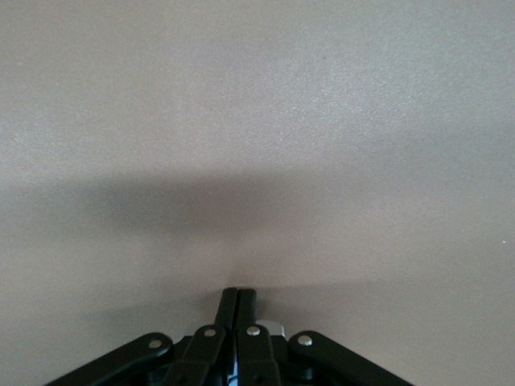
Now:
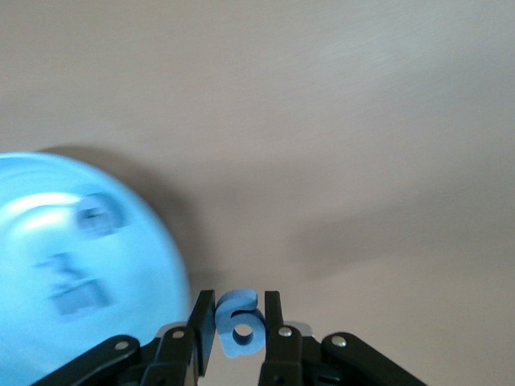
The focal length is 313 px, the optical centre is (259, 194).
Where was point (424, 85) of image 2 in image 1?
[95, 162]
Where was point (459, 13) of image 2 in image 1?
[143, 80]
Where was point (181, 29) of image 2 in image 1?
out of view
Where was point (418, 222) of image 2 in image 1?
[82, 339]
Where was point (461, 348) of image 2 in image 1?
out of view
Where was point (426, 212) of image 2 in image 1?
[93, 328]
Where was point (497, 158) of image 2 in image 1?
[187, 276]
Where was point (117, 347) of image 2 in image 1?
on the gripper
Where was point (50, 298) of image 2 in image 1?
out of view
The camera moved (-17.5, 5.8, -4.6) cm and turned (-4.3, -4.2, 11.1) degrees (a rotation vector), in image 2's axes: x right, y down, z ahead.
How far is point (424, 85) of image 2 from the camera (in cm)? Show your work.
In image 1: (95, 162)
Lens distortion: small
Without the rotation = (95, 162) rotated by (4.3, 4.2, -11.1) degrees = (117, 169)
Disparity in x = 117 - 424 = -307 px
Pixels from centre = 117 - 259 = -142 px
Depth = (focal length * move right - pixels from centre * move ahead) / disparity = (313 * (-17.5) - (-142) * (-4.6)) / (-307) = (-5477.5 - 653.2) / (-307) = -6130.7 / (-307) = 20.0 cm
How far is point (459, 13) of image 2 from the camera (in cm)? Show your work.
In image 1: (143, 80)
Lens distortion: small
Without the rotation = (143, 80) rotated by (4.3, 4.2, -11.1) degrees = (144, 79)
Disparity in x = 144 - 459 = -315 px
Pixels from centre = 144 - 259 = -115 px
Depth = (focal length * move right - pixels from centre * move ahead) / disparity = (313 * (-17.5) - (-115) * (-4.6)) / (-315) = (-5477.5 - 529) / (-315) = -6006.5 / (-315) = 19.1 cm
